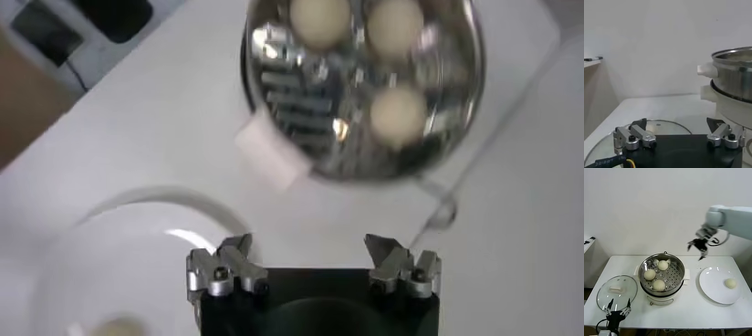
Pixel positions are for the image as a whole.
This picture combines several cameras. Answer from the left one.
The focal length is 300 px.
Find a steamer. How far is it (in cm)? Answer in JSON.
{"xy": [301, 101], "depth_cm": 38.3}
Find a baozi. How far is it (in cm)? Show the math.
Location: (398, 113)
Endpoints: (386, 90), (411, 142)
Size in pixels = √((411 - 386)² + (142 - 90)²) = 58 px
True size ≈ 7.4 cm
Depth = focal length × true size / size in pixels = 300 × 7.4 / 58 = 38.3 cm
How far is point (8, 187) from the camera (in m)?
0.429
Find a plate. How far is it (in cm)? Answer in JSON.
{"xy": [119, 247], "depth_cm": 45.4}
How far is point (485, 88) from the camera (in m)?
0.628
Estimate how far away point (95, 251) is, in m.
0.443
